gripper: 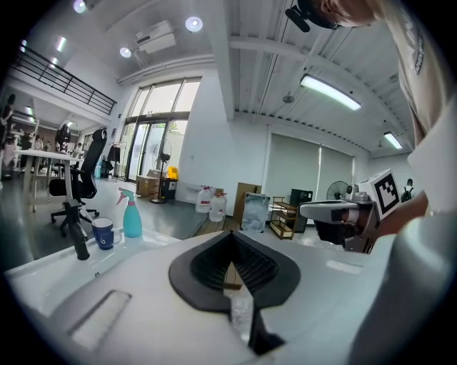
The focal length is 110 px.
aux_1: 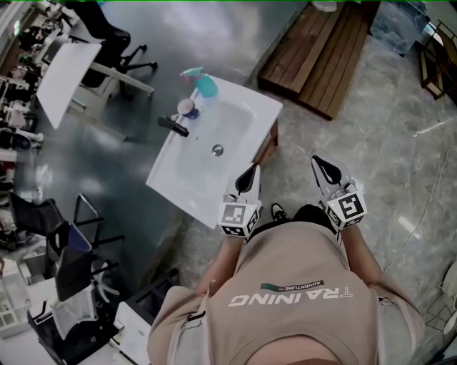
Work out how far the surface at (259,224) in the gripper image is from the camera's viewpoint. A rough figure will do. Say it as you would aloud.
Two hundred fifteen centimetres
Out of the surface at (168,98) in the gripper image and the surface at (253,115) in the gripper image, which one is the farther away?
The surface at (168,98) in the gripper image
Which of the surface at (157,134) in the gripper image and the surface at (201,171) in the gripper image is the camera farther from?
The surface at (157,134) in the gripper image
